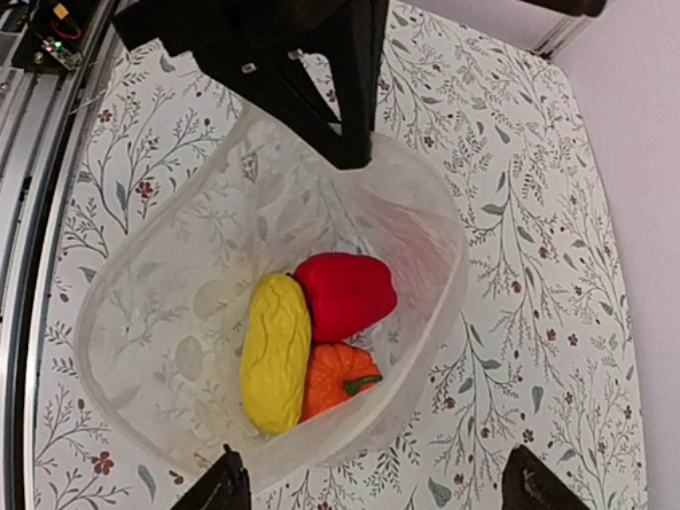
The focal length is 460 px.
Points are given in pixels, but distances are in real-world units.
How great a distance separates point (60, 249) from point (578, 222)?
0.629 m

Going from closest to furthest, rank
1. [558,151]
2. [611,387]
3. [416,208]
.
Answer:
1. [416,208]
2. [611,387]
3. [558,151]

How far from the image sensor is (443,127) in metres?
0.548

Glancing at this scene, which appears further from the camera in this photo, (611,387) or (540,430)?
(611,387)

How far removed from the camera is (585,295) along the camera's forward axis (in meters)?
0.541

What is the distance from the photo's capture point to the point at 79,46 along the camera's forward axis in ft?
1.319

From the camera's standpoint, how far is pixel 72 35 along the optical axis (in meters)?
0.392

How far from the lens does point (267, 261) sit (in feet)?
1.134

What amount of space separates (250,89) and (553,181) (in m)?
0.551

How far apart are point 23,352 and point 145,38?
12.24 inches

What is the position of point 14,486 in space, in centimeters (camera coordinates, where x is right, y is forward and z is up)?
(-25.8, 26.5, -18.3)

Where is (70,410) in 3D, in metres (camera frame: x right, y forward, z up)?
(-0.214, 0.304, -0.123)

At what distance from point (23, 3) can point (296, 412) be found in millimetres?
540

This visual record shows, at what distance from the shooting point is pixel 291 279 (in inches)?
13.83

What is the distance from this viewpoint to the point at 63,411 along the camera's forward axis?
11.88 inches

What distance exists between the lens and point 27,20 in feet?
1.264

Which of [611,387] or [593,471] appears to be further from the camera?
[611,387]

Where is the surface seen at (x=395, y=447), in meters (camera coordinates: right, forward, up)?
(0.049, 0.388, -0.176)

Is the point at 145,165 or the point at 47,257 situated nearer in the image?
the point at 47,257

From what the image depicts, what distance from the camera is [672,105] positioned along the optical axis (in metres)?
0.517

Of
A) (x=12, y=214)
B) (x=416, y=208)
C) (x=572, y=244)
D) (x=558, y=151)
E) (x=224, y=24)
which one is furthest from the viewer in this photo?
(x=558, y=151)

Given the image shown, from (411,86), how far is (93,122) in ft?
1.258

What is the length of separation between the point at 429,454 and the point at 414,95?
42.0 centimetres
